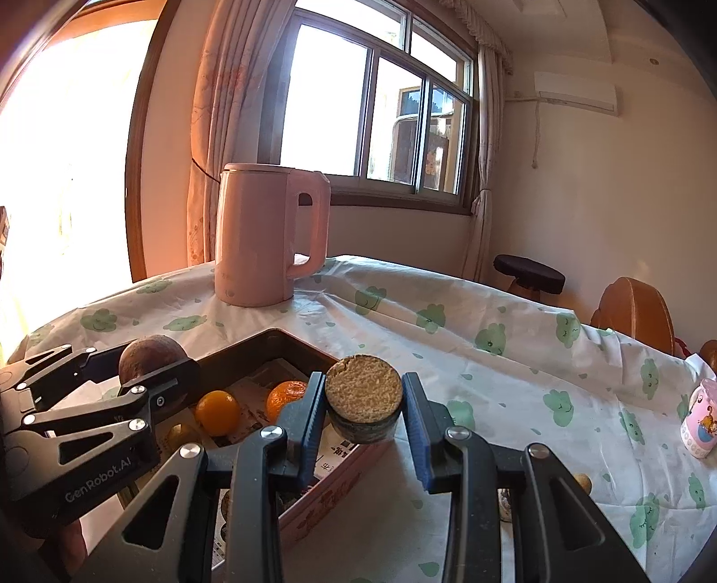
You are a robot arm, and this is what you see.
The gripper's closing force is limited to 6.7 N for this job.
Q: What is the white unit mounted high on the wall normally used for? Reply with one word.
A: Cooling
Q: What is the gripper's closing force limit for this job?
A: The closing force limit is 6.7 N.
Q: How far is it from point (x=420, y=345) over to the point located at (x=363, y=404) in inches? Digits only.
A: 9.6
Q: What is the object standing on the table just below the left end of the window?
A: A pink pitcher
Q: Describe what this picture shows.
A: Black grippers work over a table covered with a green-patterned white cloth, with a box of fruit and a pink pitcher on it, in a room with a large window.
